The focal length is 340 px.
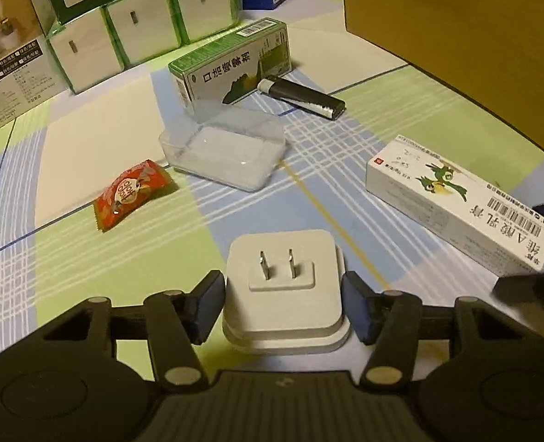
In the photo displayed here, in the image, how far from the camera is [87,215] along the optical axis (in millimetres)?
255

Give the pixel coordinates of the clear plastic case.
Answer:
[224,148]

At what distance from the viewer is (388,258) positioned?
0.20m

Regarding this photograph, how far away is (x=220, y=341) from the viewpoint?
0.584 feet

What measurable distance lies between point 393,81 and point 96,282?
0.32 metres

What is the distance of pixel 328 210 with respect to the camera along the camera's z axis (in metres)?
0.23

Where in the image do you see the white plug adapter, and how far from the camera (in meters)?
[284, 289], 0.153 meters

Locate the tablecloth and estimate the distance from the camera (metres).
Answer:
(63,270), 0.225 metres

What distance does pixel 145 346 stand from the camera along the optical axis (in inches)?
7.27

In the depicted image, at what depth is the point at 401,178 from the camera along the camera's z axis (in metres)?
0.20

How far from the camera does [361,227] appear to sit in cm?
21.2

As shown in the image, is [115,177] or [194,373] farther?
[115,177]

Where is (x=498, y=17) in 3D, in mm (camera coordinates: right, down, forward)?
(176, -155, 189)

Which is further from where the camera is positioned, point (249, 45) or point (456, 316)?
point (249, 45)

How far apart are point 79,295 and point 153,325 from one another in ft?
0.54

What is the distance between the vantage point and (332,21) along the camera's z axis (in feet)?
1.31

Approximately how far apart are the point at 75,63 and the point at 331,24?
13.29 inches

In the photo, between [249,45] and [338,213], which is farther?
[249,45]

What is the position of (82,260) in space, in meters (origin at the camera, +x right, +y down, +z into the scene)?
(-0.141, 0.032, 0.228)

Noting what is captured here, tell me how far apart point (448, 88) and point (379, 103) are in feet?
0.26
